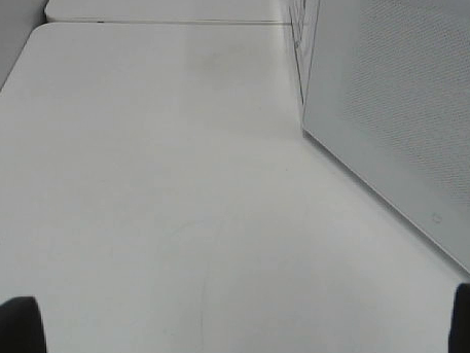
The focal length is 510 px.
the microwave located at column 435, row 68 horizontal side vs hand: right
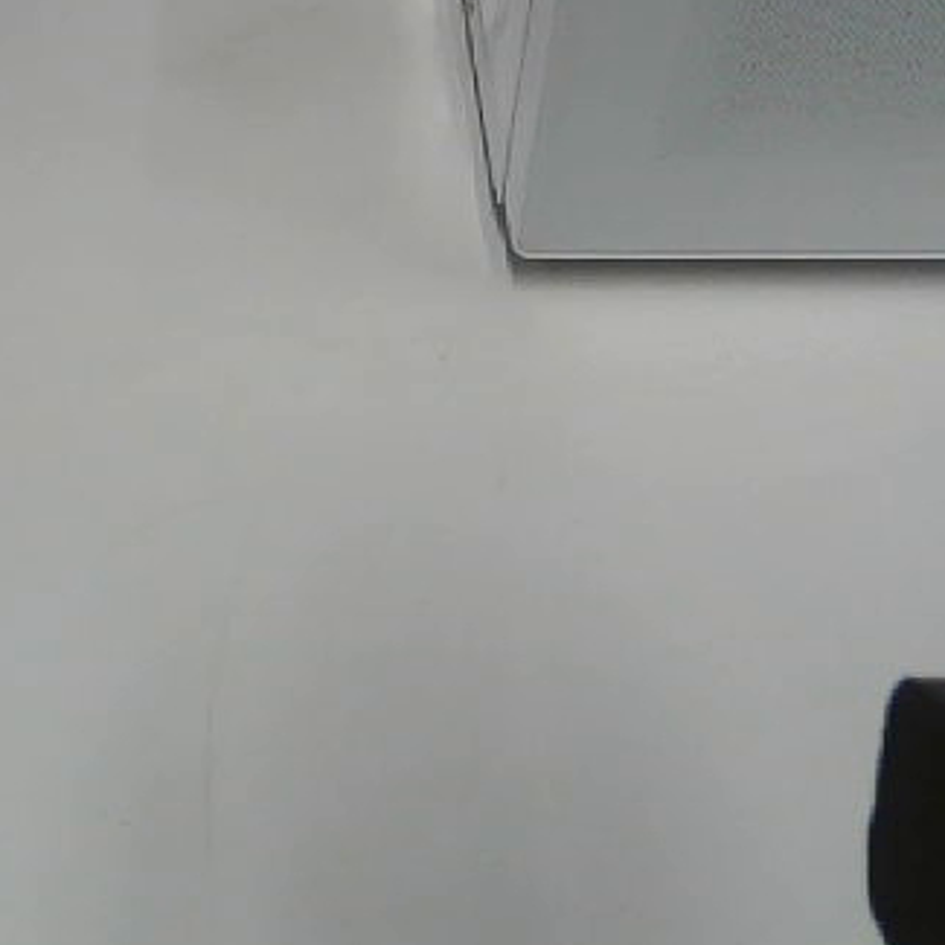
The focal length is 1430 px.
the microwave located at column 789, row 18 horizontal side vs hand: right
